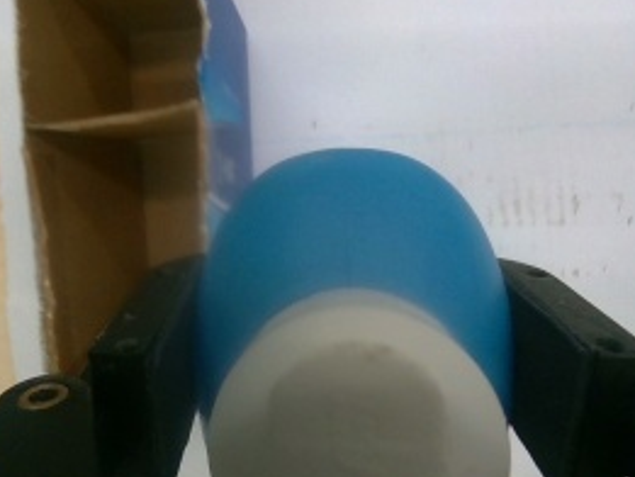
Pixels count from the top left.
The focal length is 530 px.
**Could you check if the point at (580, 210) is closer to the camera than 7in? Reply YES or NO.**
NO

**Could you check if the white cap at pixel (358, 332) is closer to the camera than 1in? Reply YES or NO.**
NO

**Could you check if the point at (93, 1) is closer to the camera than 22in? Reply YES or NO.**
YES

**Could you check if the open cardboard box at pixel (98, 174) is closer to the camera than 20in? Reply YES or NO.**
YES

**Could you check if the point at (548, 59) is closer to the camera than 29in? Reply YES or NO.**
YES

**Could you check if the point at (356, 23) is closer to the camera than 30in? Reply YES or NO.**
YES

